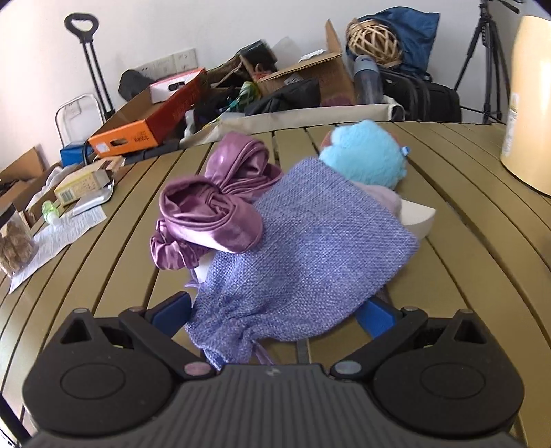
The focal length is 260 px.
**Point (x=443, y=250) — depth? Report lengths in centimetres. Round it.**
Looks like 18 centimetres.

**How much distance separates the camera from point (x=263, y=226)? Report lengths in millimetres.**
Estimated at 145 millimetres.

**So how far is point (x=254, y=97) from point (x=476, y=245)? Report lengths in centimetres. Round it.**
Best guess: 63 centimetres.

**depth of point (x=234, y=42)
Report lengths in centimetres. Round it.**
The depth is 78 centimetres.

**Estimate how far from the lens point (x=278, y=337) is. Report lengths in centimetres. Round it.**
13 centimetres.

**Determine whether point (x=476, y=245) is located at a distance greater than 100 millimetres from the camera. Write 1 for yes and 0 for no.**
1

